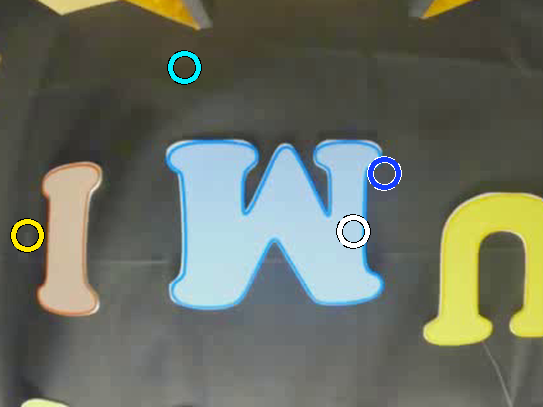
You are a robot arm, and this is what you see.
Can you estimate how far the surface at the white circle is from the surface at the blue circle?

112 mm

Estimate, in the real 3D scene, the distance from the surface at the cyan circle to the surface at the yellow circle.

471 mm

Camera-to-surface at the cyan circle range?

658 mm

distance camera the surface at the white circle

611 mm

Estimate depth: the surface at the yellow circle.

699 mm

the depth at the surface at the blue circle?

608 mm

